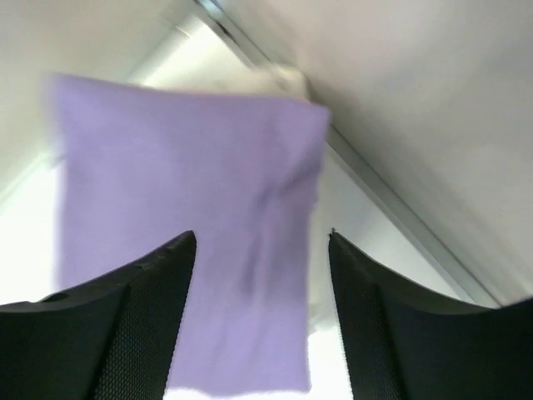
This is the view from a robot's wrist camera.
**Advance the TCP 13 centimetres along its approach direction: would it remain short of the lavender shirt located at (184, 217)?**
No.

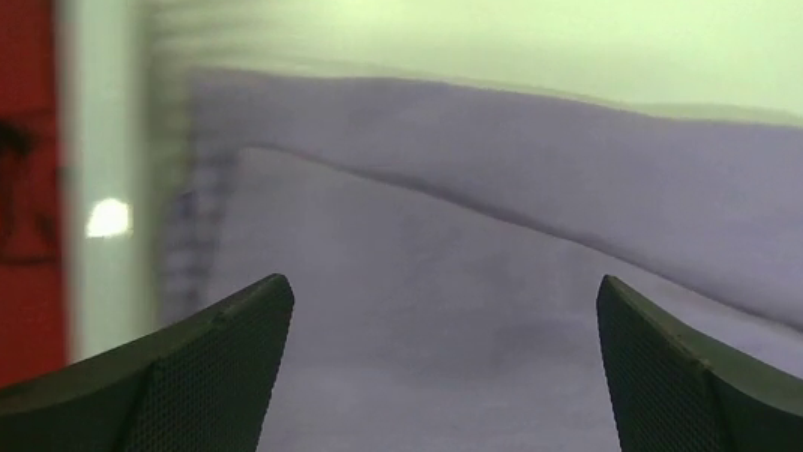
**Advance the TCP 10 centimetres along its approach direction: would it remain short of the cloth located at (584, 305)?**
No.

